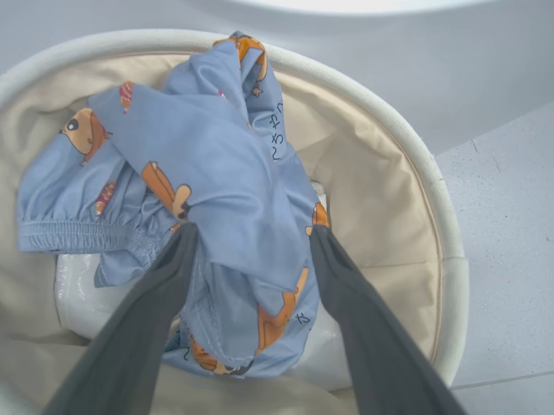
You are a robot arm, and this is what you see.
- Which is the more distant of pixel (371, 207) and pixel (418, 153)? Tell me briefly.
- Pixel (371, 207) is more distant.
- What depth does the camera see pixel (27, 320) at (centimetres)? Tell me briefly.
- The depth is 18.8 cm.
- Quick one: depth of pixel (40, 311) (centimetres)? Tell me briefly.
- 20.2 cm or so.
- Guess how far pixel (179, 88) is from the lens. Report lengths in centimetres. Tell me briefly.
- Around 12.9 cm.
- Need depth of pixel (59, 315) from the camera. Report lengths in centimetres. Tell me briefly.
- Around 21.9 cm.
